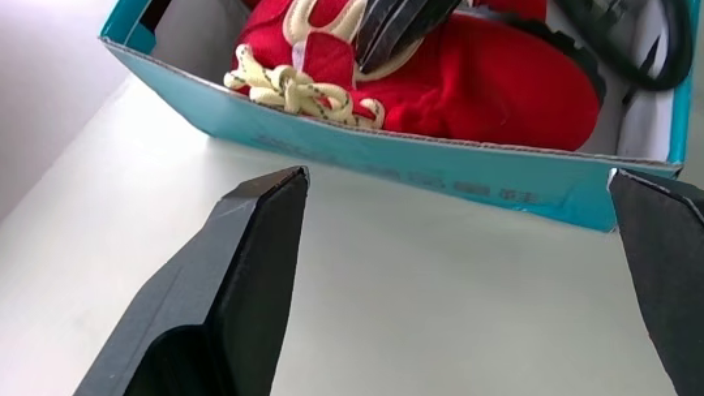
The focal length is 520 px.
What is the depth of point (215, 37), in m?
0.258
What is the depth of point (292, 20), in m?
0.226
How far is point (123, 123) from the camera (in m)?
0.261
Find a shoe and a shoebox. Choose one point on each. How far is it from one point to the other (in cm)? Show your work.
Shoe: pixel (485, 81), depth ≈ 21.1 cm
Shoebox: pixel (172, 29), depth ≈ 22.8 cm
Difference in the image plane ≈ 14.0 cm
Depth difference = 22.8 − 21.1 = 1.7 cm
Distance = √(difference in the image plane² + depth difference²) = √(14.0² + 1.7²) = 14.1 cm
